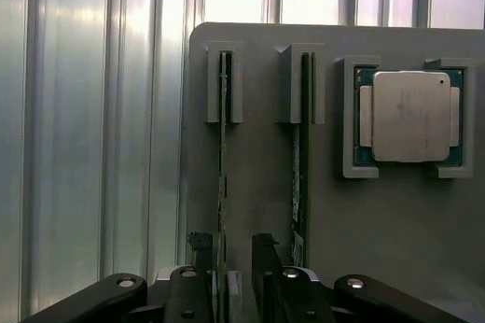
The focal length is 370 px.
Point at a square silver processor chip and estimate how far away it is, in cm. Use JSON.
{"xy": [409, 99], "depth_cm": 17.1}
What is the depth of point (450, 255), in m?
0.189
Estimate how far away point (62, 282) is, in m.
0.189
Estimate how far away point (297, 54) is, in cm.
16.1
